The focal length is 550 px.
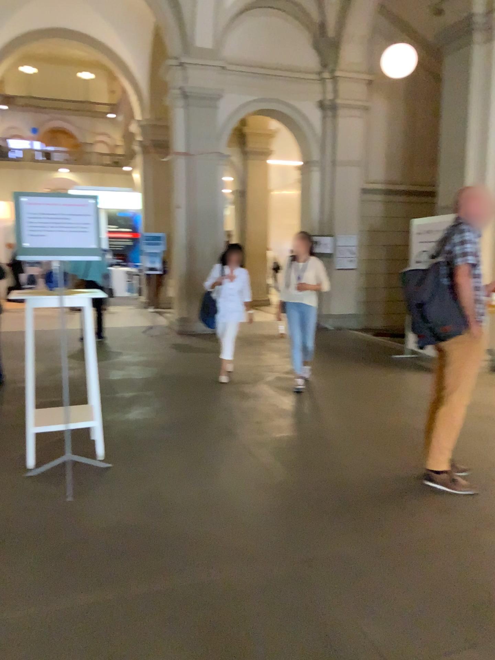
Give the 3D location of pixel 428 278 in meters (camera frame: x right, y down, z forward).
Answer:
(1.05, -0.29, 3.19)

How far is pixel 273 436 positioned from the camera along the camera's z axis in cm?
436

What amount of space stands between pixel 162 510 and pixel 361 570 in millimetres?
1161

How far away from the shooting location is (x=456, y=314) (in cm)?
322

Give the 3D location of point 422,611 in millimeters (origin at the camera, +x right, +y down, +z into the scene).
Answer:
(717, 1164, 2246)

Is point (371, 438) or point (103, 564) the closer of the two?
point (103, 564)

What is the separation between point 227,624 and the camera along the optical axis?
2172mm

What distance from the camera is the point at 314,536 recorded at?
2.83 meters

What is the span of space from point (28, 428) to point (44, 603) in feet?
5.08

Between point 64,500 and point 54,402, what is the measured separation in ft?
4.74

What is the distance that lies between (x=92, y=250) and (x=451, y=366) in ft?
7.64

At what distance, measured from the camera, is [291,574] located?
8.19 feet

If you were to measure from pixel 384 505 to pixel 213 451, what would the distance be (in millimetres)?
1345

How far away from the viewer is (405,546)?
2.74 meters

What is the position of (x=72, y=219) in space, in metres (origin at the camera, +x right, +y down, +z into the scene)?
(-1.07, -0.66, 3.33)

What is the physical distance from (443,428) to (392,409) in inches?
61.4

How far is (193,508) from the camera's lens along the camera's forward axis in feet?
10.3

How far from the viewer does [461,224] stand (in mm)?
3369

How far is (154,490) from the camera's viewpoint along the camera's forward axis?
3.37 m
